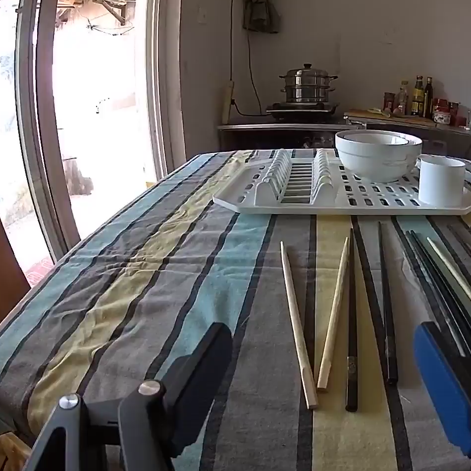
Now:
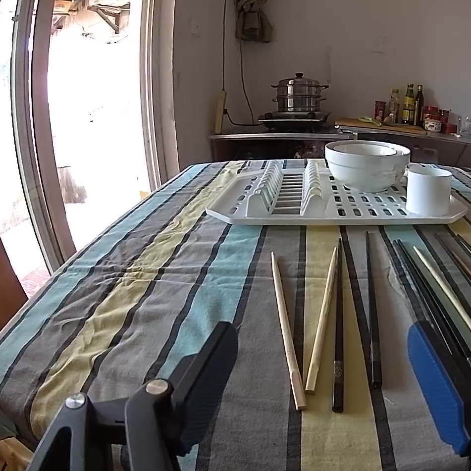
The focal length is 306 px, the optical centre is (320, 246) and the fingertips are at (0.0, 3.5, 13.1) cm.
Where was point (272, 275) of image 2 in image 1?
[282, 265]
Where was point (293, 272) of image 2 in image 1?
[303, 262]
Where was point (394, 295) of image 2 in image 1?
[409, 288]
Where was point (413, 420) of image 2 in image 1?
[430, 419]
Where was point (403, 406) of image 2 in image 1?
[420, 405]
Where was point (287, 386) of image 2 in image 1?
[297, 383]
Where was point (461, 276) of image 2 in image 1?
out of view
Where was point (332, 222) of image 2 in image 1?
[342, 212]
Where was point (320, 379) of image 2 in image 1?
[333, 376]
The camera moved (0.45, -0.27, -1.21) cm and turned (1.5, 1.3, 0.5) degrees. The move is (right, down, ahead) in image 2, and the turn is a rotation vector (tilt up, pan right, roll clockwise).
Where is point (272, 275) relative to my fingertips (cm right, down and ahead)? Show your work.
Match in image 1: (282, 265)
Lens distortion: small
With the camera's turn undone = (282, 265) rotated by (-1.5, -1.3, -0.5) degrees = (275, 273)
Parallax in x = 275 - 272 = 3 px, too small to triangulate
Estimated depth ≈ 30.2 cm
Right of the camera = (x - centre x) · depth / focal length = (272 - 320) · 30.2 / 306 = -4.7 cm
Down from the camera = (y - centre y) · depth / focal length = (275 - 246) · 30.2 / 306 = 2.9 cm
Offset = (right, down, depth) - fingertips = (-4.7, 2.9, 30.2) - (0.0, 3.5, 13.1) = (-4.7, -0.6, 17.1) cm
Is that point where the fingertips would close? no
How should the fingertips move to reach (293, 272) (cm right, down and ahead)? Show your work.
Match in image 1: (303, 262)
Lens distortion: small
With the camera's turn undone = (303, 262) rotated by (-1.5, -1.3, -0.5) degrees = (296, 270)
Parallax in x = 296 - 293 = 3 px, too small to triangulate
Estimated depth ≈ 30.7 cm
Right of the camera = (x - centre x) · depth / focal length = (293 - 320) · 30.7 / 306 = -2.7 cm
Down from the camera = (y - centre y) · depth / focal length = (272 - 246) · 30.7 / 306 = 2.6 cm
Offset = (right, down, depth) - fingertips = (-2.7, 2.6, 30.7) - (0.0, 3.5, 13.1) = (-2.7, -0.9, 17.6) cm
Is that point where the fingertips would close? no
